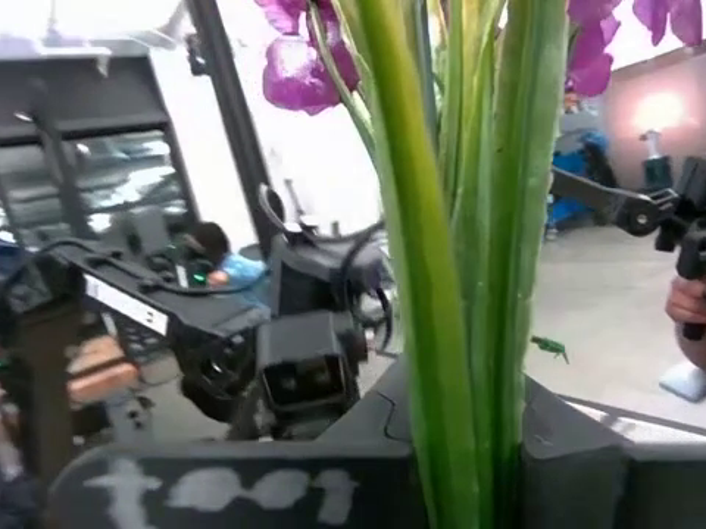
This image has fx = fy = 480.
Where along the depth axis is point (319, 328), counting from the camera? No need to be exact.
0.28 metres.
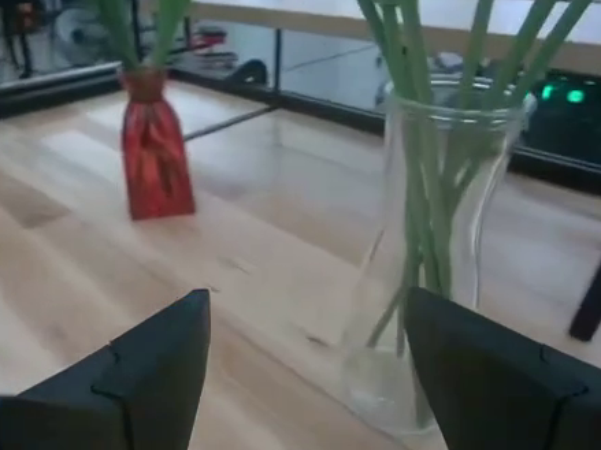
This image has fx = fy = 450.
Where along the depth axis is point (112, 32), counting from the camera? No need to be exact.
0.29 metres.
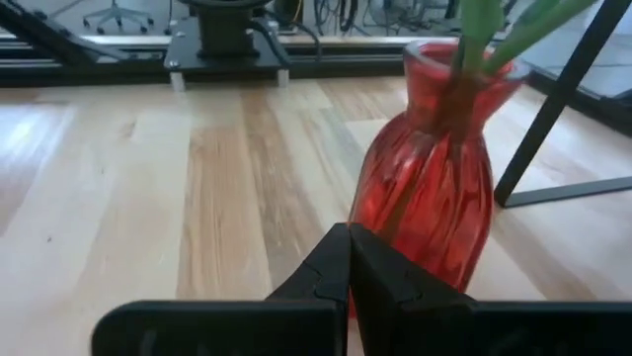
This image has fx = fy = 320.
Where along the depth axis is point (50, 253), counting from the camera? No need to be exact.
0.16 metres.
